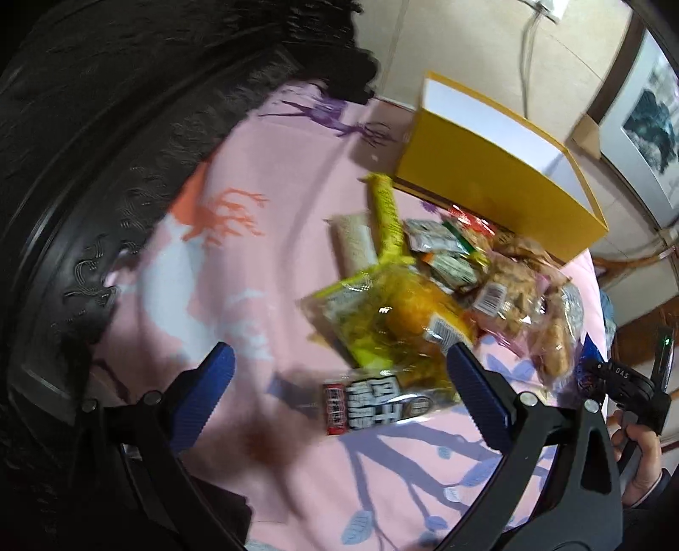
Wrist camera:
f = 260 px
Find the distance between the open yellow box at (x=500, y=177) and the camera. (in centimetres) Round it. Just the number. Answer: 25
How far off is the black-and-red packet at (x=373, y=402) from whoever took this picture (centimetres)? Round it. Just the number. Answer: 17
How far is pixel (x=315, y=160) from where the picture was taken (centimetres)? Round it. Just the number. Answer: 34
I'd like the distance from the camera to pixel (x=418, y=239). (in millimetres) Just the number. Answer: 253
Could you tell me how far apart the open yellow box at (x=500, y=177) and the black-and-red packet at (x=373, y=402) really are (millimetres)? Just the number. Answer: 276
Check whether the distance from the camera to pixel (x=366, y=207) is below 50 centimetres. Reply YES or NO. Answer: YES.
